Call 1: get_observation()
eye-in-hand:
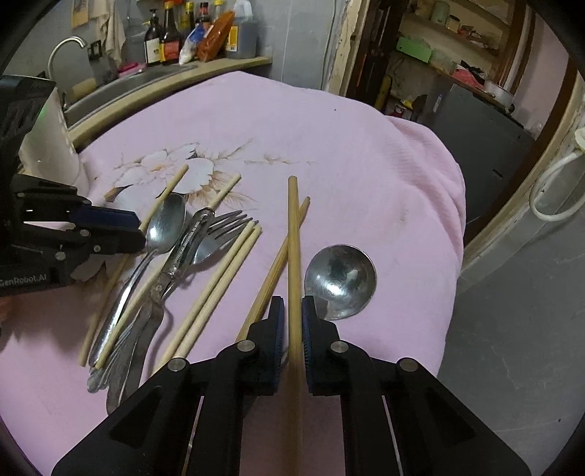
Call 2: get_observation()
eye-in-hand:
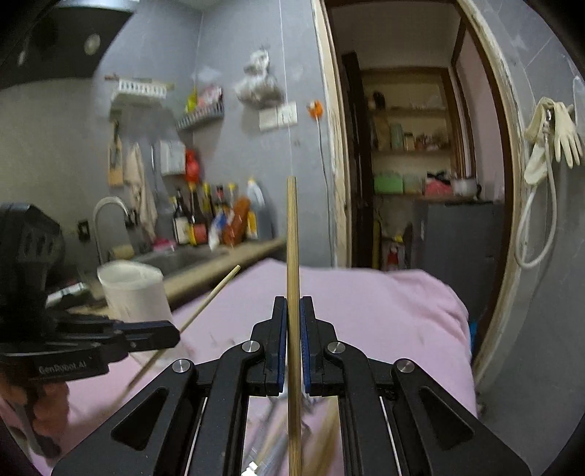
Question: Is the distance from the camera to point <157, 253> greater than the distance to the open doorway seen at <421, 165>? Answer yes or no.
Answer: No.

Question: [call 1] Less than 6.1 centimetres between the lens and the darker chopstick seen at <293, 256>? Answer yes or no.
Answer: No.

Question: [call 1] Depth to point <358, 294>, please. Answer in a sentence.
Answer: It's 12.4 centimetres away.

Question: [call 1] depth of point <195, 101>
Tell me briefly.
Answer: 28.2 centimetres from the camera.

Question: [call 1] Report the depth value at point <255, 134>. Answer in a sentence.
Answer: The camera is 23.1 centimetres from point <255, 134>.

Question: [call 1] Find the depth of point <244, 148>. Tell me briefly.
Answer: Approximately 21.4 centimetres.

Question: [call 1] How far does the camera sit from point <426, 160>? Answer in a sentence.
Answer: It's about 22.0 centimetres away.

